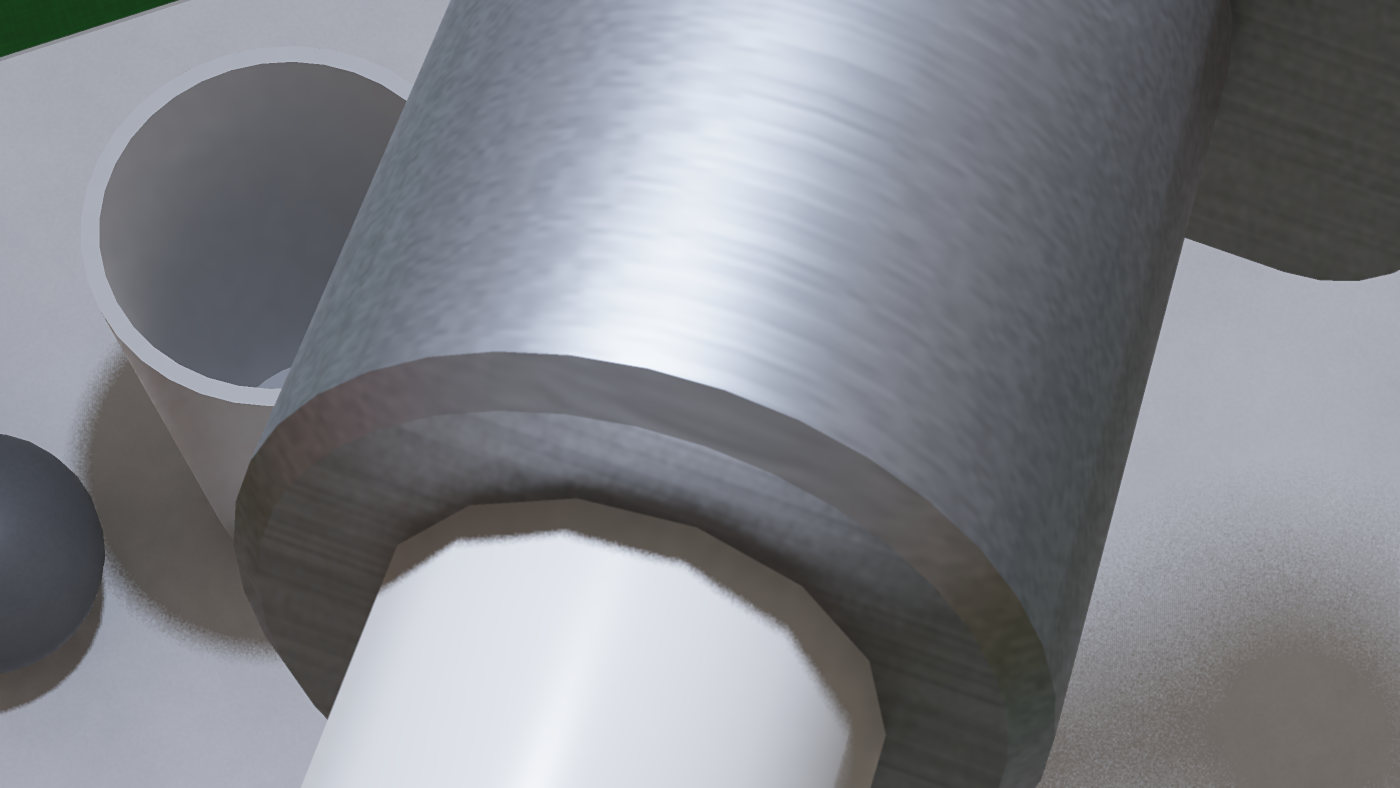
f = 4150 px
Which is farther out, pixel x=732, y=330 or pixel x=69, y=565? Pixel x=69, y=565
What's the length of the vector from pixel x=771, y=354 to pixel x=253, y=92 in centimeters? ~40.7 cm
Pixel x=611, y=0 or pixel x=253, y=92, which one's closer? Pixel x=611, y=0
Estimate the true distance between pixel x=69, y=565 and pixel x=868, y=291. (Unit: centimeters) ~43.9 cm
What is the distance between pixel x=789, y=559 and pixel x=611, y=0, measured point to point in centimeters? ~4.9 cm
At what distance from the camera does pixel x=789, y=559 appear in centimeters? ~30.0 cm
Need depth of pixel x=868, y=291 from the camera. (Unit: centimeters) ~30.2 cm
